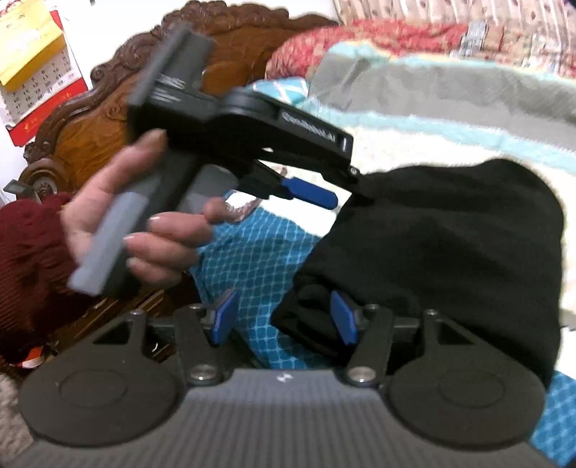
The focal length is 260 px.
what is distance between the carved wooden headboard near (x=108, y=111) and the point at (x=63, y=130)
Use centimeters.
About 16.1cm.
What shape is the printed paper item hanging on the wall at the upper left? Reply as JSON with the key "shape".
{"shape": "rectangle"}
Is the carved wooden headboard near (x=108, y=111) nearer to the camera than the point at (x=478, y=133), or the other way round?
The point at (x=478, y=133).
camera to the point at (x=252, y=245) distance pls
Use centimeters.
About 32.7cm.
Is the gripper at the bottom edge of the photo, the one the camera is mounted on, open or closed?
It is open
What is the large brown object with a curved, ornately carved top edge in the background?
It is the wooden headboard of a bed.
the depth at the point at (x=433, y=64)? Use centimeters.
About 56.9cm.
